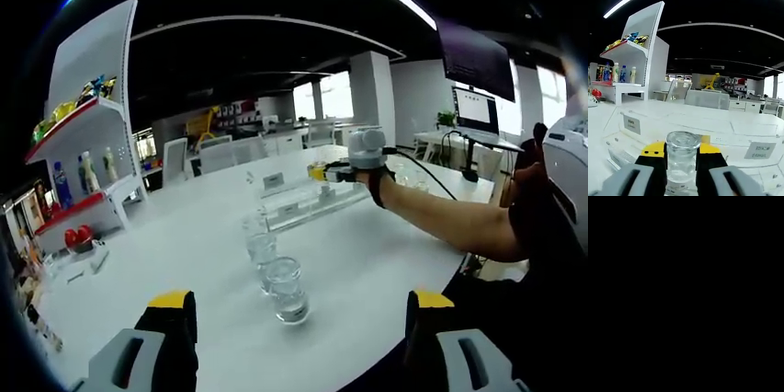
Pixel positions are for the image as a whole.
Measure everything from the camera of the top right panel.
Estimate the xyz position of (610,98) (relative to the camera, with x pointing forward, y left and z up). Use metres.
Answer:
(0.661, 0.636, -0.013)

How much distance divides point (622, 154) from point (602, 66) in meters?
1.274

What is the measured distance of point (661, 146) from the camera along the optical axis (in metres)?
0.090

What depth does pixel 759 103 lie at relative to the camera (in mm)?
1838

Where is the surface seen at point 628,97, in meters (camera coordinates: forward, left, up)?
(1.037, 0.684, 0.008)

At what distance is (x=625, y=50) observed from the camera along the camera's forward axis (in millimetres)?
771

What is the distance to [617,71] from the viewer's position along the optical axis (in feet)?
2.273

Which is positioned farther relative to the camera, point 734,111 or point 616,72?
point 734,111

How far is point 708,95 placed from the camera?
993 mm

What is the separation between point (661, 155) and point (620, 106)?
0.687m

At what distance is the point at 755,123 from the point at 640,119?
63.3cm

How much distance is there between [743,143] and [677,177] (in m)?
0.097

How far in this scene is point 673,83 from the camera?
4.217 ft

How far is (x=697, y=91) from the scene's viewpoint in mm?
1029

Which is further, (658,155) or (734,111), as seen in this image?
(734,111)

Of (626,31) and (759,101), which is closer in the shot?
(626,31)

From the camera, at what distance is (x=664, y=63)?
3.409 metres
